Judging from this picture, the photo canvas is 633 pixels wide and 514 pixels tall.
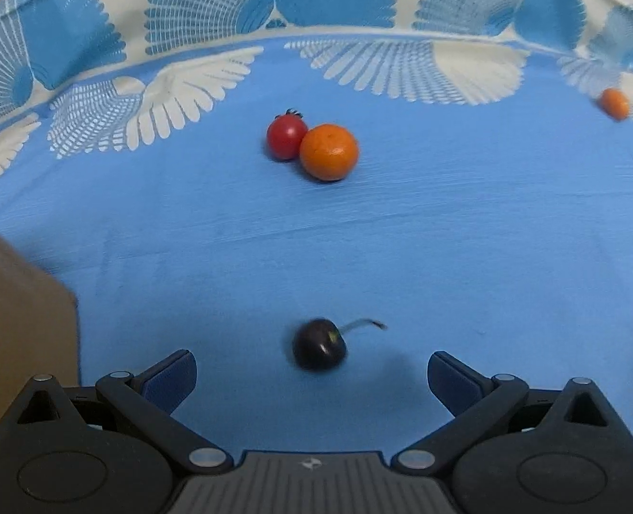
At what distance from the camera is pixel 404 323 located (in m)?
0.19

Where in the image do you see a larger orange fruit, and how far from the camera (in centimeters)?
(329, 152), 21.9 centimeters

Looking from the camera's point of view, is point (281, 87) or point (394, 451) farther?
point (281, 87)

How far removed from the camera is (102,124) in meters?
0.29

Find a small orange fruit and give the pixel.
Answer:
[615, 104]

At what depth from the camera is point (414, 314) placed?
188 millimetres

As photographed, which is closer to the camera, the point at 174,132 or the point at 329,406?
the point at 329,406

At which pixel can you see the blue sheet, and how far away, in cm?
[468, 260], 20.3 cm

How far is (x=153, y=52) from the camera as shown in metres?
0.31

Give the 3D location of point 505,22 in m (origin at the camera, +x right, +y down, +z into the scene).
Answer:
(0.240, -0.301, 0.333)

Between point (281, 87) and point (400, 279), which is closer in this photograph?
point (400, 279)

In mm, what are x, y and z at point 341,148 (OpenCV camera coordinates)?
(16, -69, 220)

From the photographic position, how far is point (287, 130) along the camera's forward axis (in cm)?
23.6

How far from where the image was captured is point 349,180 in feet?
0.78

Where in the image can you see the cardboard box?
[4, 332]

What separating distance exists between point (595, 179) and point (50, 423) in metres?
0.37

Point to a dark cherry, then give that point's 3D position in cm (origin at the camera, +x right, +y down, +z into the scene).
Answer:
(319, 344), at (0.2, 4.2, 16.7)

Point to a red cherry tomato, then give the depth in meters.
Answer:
[286, 136], 0.236 meters

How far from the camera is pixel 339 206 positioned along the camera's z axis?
22.7cm

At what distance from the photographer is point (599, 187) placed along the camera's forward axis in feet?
0.75

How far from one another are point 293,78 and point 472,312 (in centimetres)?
25.1

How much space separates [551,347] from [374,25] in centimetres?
36.5

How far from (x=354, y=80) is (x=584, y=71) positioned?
0.34 meters
